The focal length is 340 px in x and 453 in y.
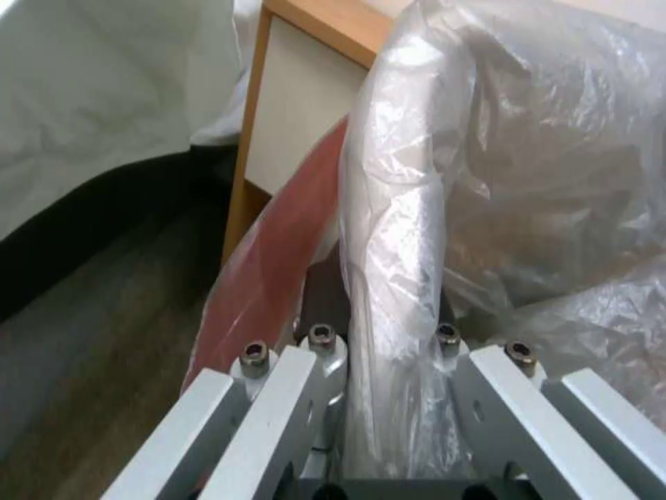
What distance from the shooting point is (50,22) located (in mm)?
174

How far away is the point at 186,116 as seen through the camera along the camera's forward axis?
26.8 centimetres

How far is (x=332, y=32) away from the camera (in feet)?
1.049

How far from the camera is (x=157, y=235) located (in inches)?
26.86

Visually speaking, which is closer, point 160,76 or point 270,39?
point 160,76

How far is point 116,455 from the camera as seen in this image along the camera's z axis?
0.433 meters

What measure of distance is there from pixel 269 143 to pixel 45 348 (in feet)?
1.294

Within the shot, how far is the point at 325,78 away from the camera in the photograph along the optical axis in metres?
0.346

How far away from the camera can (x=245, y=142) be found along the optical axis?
40.4 centimetres

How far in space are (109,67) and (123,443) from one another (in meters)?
0.387

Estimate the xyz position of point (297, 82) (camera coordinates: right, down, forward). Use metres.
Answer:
(-0.037, -0.132, 0.358)

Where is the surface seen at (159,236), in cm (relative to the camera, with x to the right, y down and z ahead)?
(-34.9, -2.0, 68.3)

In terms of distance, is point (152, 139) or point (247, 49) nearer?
point (152, 139)

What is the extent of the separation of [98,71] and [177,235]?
52.7cm

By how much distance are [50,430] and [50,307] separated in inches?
6.20

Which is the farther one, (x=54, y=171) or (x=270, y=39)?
(x=270, y=39)

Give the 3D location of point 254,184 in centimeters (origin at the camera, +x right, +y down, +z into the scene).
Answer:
(-9.6, -6.1, 42.2)

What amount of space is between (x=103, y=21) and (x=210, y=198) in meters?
0.634

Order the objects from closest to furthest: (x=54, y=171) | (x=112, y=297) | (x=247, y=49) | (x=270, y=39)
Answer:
(x=54, y=171), (x=270, y=39), (x=247, y=49), (x=112, y=297)

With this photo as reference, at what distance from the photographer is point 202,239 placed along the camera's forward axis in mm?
722

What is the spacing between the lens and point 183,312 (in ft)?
1.955

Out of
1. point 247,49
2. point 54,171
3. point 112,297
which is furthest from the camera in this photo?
point 112,297

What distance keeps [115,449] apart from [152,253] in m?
0.291
